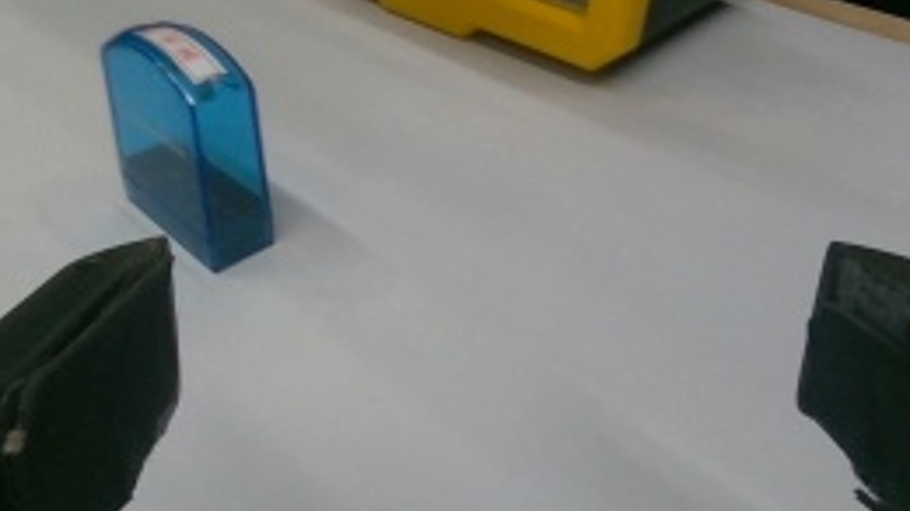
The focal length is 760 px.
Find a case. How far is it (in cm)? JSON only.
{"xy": [190, 145], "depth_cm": 19.3}
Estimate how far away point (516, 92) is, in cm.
30.8
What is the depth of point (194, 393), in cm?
18.2
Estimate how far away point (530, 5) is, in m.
0.318
